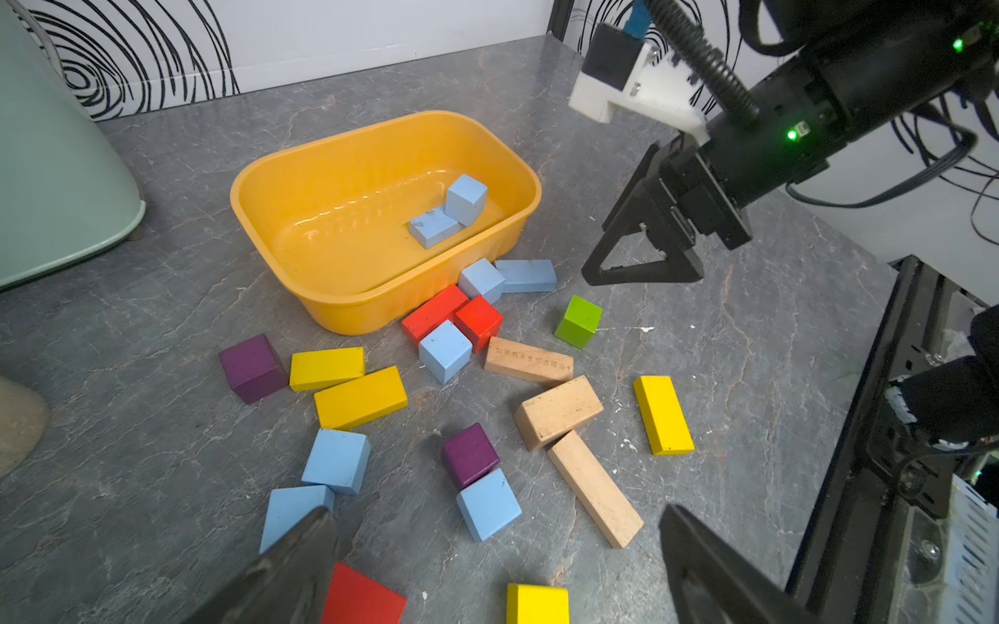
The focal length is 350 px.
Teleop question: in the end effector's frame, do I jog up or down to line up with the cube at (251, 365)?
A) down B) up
A
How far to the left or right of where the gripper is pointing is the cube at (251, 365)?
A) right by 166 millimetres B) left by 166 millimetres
B
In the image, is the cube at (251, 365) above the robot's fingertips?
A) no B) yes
B
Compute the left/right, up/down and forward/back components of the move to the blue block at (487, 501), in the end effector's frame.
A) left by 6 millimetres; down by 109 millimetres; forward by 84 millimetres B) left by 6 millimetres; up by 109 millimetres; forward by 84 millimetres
A
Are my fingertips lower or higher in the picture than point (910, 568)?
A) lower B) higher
B
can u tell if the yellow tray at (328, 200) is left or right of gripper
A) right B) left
B
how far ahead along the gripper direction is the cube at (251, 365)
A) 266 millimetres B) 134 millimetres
B
